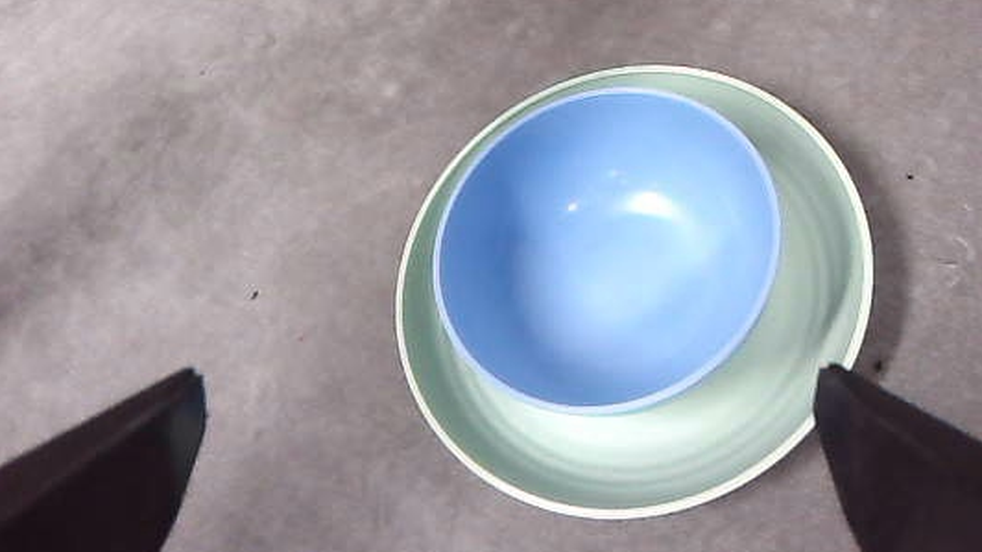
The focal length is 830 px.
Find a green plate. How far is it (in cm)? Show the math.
Pixel: (672, 455)
Edges: (397, 292), (870, 292)
Size in pixels = 870 - 397 = 473 px
True size ≈ 19.8 cm
Depth = focal length · true size / size in pixels = 830 · 19.8 / 473 = 34.7 cm
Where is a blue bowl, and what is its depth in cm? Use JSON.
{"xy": [608, 242], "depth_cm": 38.0}
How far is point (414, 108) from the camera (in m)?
0.467
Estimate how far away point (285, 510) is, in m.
0.378
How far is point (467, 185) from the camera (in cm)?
35.7
